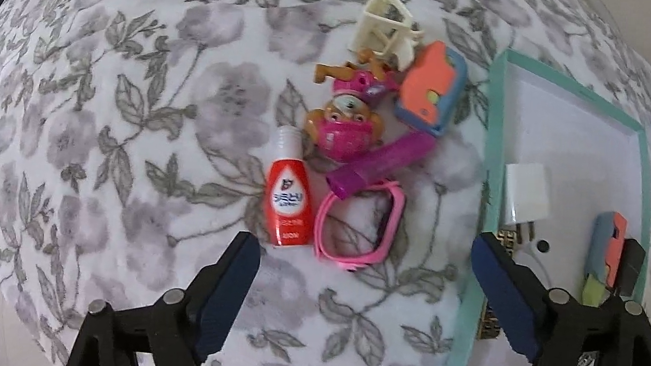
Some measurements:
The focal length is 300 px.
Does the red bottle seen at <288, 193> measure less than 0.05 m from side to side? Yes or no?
yes
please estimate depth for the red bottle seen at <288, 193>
Roughly 0.171 m.
